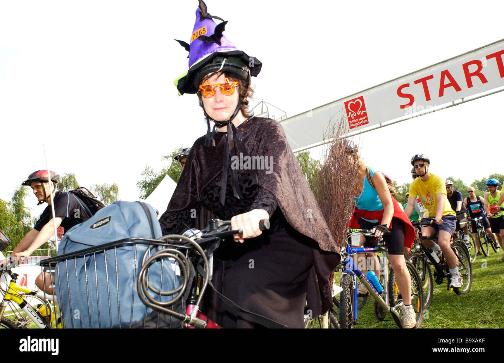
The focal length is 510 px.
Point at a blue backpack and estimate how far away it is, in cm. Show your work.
Location: (113, 270)
Opposite edges: (104, 327), (123, 201)
Size in pixels = √((123 − 104)² + (327 − 201)²) = 127 px
Real size ≈ 35.8 cm
Distance from the camera = focal length × real size ÷ size in pixels = 510 × 35.8 ÷ 127 = 143.8 cm
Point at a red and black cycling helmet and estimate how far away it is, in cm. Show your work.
Location: (40, 177)
Opposite edges: (21, 184), (59, 174)
Size in pixels = √((59 − 21)² + (184 − 174)²) = 39 px
Real size ≈ 30.9 cm
Distance from the camera = focal length × real size ÷ size in pixels = 510 × 30.9 ÷ 39 = 404.1 cm
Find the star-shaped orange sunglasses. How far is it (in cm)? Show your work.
Location: (223, 87)
Opposite edges: (201, 90), (237, 85)
Size in pixels = √((237 − 201)² + (90 − 85)²) = 36 px
Real size ≈ 13.5 cm
Distance from the camera = focal length × real size ÷ size in pixels = 510 × 13.5 ÷ 36 = 191.2 cm
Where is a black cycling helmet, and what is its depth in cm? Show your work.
Location: (223, 68)
Opposite edges: (194, 75), (246, 65)
Size in pixels = √((246 − 194)² + (75 − 65)²) = 53 px
Real size ≈ 19.3 cm
Distance from the camera = focal length × real size ÷ size in pixels = 510 × 19.3 ÷ 53 = 185.7 cm
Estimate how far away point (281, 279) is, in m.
1.735
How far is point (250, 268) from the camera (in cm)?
174.0
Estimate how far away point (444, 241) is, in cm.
495.3
